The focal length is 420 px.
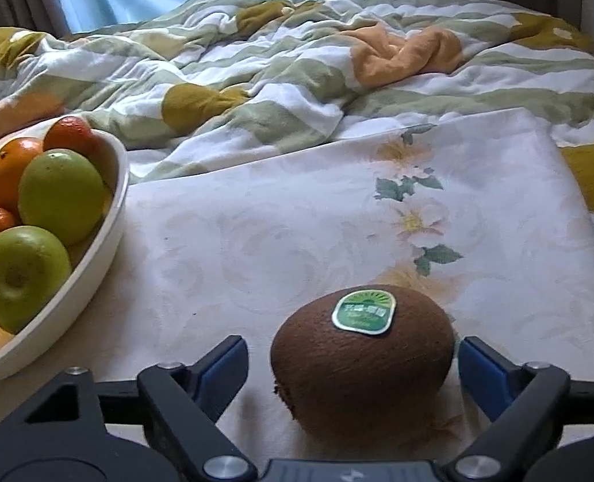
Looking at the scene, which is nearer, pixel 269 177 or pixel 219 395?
pixel 219 395

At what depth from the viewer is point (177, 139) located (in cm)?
63.8

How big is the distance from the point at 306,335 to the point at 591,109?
0.636 meters

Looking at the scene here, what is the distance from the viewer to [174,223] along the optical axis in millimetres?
233

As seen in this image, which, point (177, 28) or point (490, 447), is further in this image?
point (177, 28)

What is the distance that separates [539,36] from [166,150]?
0.750 meters

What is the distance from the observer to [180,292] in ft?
0.655

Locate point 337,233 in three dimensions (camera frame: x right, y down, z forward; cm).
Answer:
(1.9, -0.4, 20.7)

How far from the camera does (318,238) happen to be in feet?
0.678

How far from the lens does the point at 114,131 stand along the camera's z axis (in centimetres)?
66.3

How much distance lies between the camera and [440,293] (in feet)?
0.567

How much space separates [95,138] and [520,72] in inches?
25.52

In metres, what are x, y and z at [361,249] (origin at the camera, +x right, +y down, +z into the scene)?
(0.030, 0.004, 0.197)

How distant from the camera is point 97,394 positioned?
0.081 m

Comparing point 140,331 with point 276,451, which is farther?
point 140,331

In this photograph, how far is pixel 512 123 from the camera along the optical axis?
0.741 ft

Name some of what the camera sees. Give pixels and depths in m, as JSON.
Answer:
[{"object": "brown kiwi", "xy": [362, 360], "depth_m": 0.109}]

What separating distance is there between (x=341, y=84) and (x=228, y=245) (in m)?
0.489
